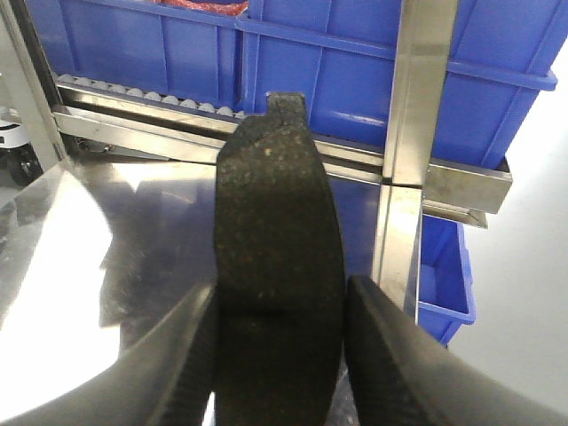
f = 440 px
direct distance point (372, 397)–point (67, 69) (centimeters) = 92.9
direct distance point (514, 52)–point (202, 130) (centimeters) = 48.7
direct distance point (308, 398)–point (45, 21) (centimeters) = 89.0
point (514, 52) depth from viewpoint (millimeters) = 604
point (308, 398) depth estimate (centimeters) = 11.8
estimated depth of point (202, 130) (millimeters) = 757
